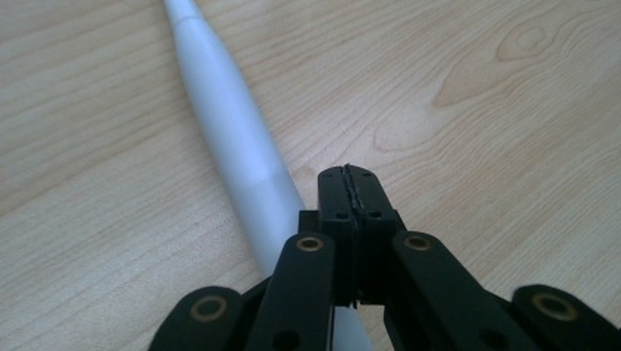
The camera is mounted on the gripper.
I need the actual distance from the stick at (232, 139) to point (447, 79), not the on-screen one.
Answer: 12.0 cm
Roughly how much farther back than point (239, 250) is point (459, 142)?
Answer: 3.2 cm
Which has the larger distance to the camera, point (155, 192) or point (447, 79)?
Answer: point (447, 79)
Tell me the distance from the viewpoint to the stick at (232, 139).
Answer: 11.8 cm
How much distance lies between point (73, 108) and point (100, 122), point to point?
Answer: 1.3 cm
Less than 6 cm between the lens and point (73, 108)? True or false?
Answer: false
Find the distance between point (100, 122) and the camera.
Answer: 13.2 cm
